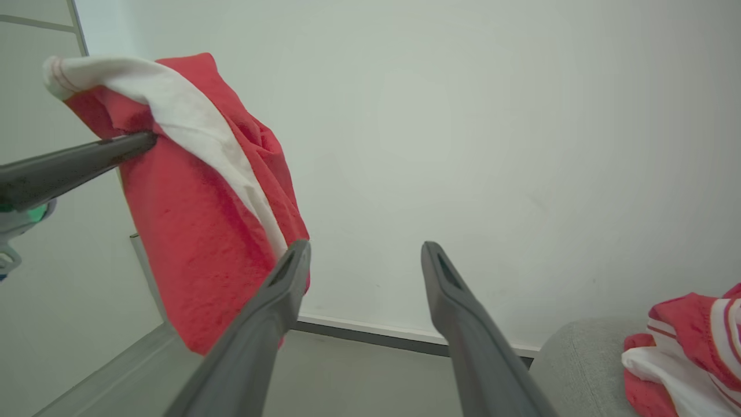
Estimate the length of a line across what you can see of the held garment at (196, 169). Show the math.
Actual size ≈ 10.7 cm
Opposite edges: (128, 205), (271, 130)
Apparent size = √((271 − 128)² + (205 − 130)²) = 161 px
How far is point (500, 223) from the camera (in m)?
0.59
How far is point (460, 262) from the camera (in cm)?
65.0
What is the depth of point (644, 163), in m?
0.47
